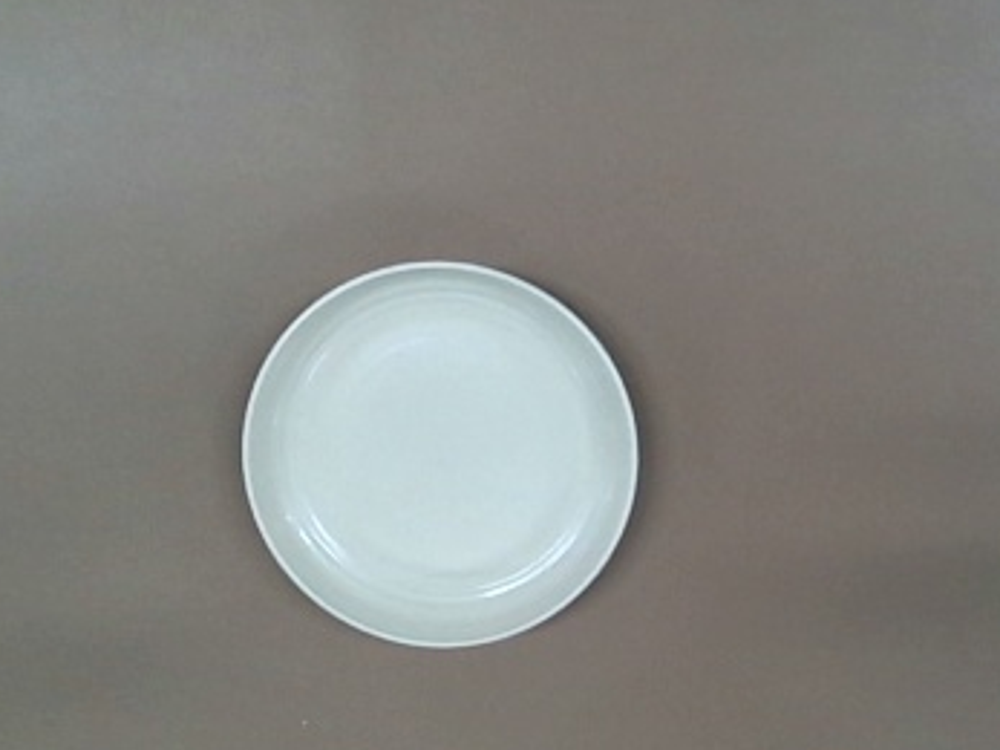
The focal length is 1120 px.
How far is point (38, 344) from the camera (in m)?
0.579
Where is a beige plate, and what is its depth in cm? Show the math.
Pixel: (442, 457)
Endpoints: (243, 455), (638, 455)
Span in the image = 638 - 243 = 395 px
Physical span ≈ 19.9 cm
Depth = focal length · physical span / span in the image = 1120 · 19.9 / 395 = 56.4 cm
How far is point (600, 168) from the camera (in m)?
0.557
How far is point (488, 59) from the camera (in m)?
0.550
